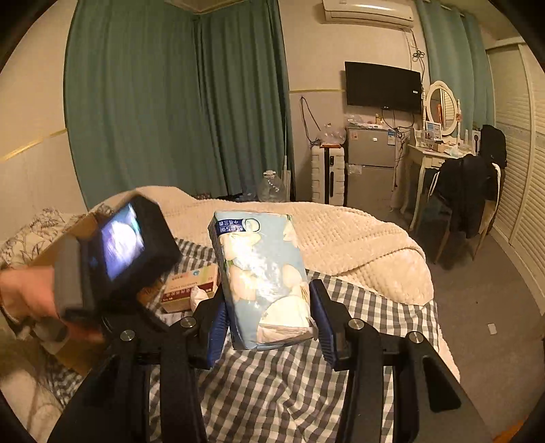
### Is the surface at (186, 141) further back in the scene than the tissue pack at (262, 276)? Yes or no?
Yes.

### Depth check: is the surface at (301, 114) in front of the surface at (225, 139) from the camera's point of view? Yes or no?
Yes.

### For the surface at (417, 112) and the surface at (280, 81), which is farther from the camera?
The surface at (280, 81).

